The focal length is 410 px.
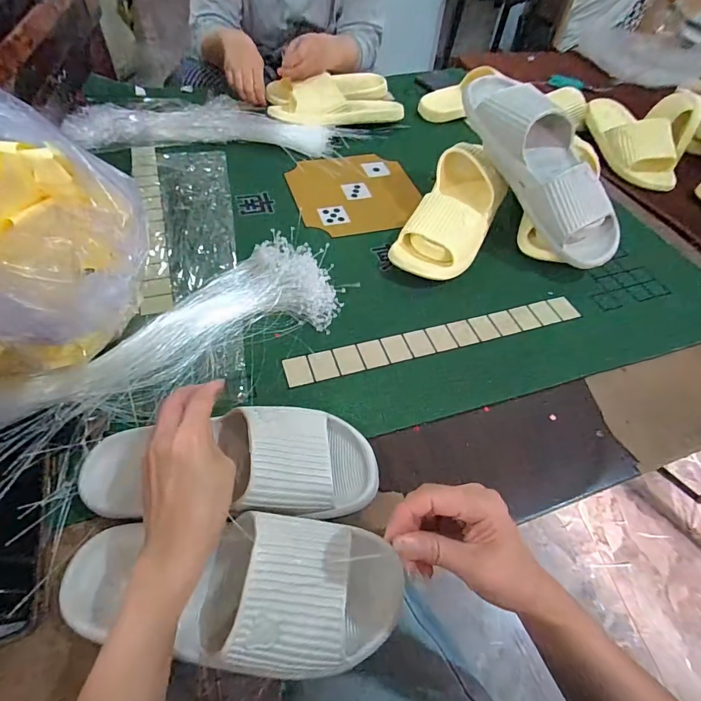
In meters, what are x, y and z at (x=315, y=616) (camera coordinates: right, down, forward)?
(-0.026, 0.193, 0.298)

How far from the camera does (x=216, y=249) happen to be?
58.5cm

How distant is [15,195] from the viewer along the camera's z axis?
34.9cm

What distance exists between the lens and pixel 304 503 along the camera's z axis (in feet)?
1.13

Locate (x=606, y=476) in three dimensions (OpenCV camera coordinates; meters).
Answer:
(0.268, 0.132, 0.431)

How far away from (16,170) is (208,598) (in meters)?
0.38

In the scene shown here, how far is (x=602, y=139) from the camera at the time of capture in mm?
814

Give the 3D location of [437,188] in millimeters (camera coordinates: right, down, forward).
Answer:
(136, -251, 638)

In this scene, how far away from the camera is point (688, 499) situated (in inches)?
38.67

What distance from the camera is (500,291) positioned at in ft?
1.92

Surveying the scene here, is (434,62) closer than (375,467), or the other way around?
(375,467)

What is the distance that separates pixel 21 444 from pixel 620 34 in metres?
1.84

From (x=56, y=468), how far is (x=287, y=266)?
1.078ft

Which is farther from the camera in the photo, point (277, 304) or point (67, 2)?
point (67, 2)

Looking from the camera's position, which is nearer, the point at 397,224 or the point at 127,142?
the point at 397,224

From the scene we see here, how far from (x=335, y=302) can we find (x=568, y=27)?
5.014ft

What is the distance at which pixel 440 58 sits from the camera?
235.5cm

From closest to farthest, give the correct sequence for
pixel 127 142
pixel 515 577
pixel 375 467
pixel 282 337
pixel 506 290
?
pixel 515 577
pixel 375 467
pixel 282 337
pixel 506 290
pixel 127 142

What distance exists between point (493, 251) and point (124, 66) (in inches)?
93.69

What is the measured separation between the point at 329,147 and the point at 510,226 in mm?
354

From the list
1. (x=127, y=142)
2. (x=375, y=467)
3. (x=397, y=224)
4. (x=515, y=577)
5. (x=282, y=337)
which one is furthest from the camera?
(x=127, y=142)

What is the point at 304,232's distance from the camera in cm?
62.1

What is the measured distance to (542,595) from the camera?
275mm
